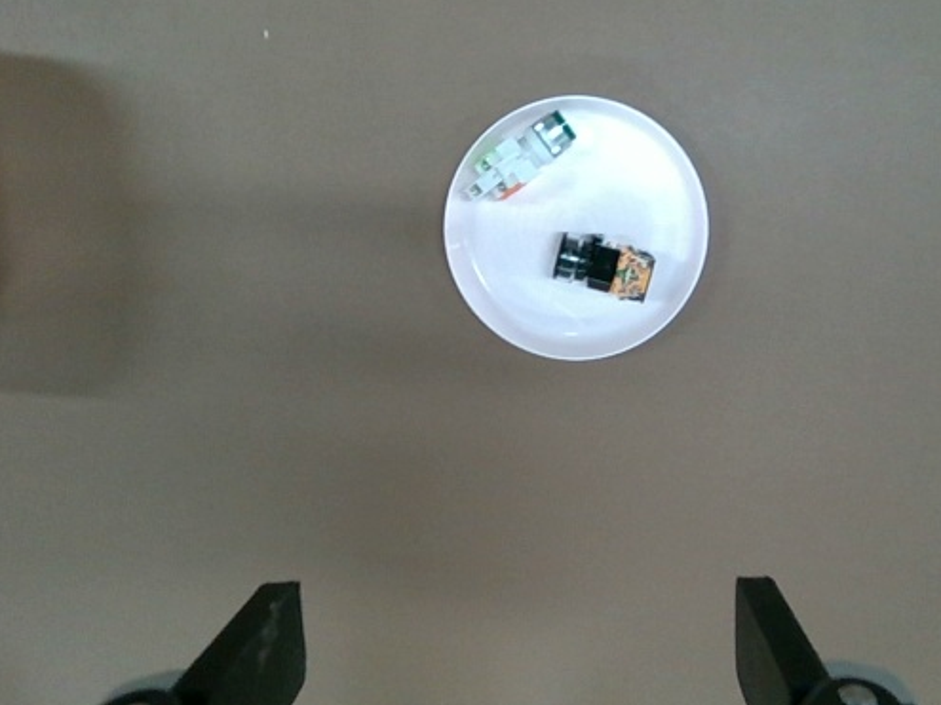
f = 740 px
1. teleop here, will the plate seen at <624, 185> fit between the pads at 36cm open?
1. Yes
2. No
1
